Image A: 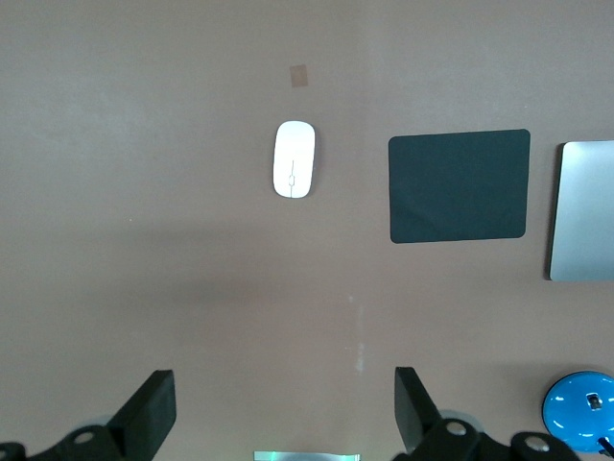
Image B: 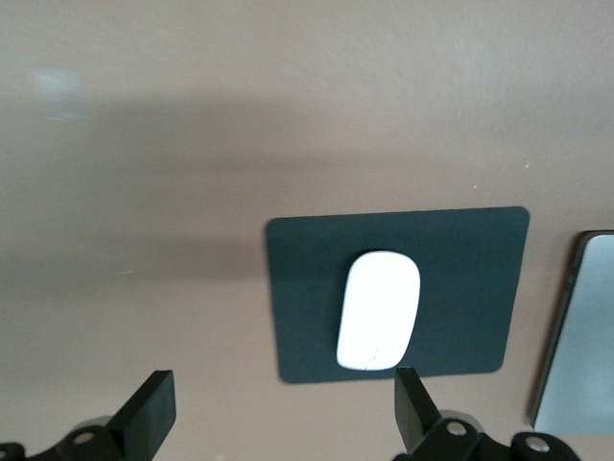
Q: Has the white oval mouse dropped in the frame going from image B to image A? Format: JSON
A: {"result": "no"}
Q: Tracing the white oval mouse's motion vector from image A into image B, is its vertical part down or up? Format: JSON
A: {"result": "down"}
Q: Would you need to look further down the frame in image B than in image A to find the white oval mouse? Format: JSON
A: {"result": "yes"}
